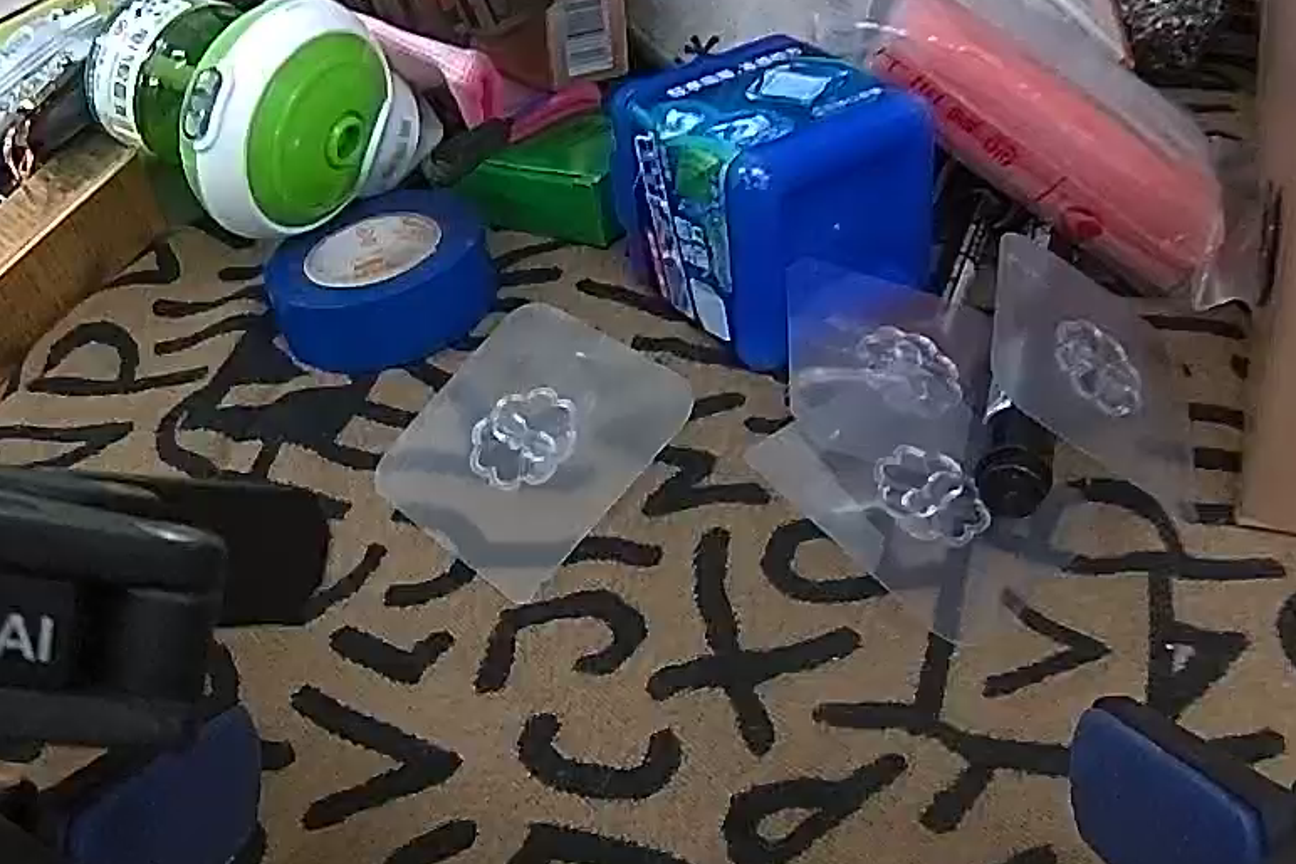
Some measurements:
Splitting the image down the middle and listing items per half, on which half's list, right or left, does the blue tape roll near (390, 282) appear? -> Left
If the image were flipped top to bottom before planning, on which side, left or right, would the blue tape roll near (390, 282) appear? -> Left
